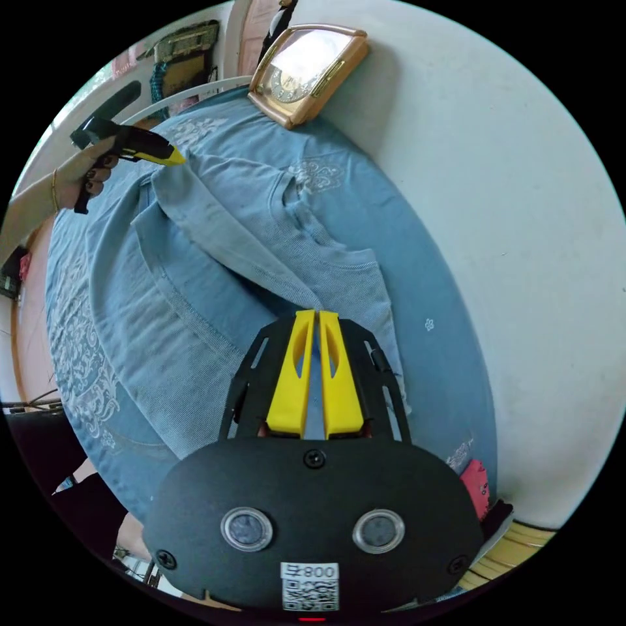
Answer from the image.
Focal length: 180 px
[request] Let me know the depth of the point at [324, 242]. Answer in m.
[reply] 0.335 metres
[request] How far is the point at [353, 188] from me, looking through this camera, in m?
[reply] 0.376 metres
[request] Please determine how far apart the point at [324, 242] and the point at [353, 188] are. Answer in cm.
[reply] 19.0 centimetres
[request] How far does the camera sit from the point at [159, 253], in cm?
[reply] 24.6 centimetres
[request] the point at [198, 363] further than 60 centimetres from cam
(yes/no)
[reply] No
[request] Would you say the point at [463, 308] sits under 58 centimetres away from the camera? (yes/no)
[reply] Yes
